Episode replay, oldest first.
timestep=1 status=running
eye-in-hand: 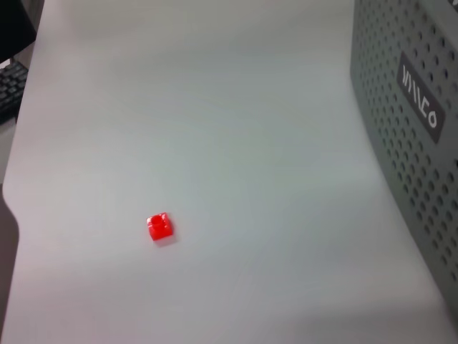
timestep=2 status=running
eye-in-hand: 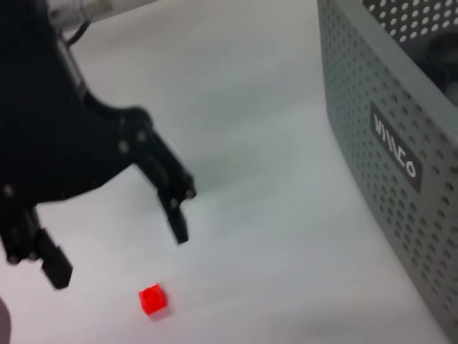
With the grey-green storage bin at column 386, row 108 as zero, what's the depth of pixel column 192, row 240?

By about 118 mm.

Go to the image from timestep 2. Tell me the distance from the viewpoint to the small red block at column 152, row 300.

Roughly 306 mm.

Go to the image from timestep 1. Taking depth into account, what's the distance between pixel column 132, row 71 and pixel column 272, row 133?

Around 177 mm, point to point.

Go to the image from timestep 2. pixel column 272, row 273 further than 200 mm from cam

yes

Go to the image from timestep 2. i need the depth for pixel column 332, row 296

The depth is 290 mm.

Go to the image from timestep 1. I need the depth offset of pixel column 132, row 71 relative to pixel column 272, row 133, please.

82 mm.

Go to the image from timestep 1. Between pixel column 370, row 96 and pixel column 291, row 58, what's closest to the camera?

The closer one is pixel column 370, row 96.

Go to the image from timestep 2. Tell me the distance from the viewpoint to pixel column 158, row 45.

Somewhere near 549 mm.

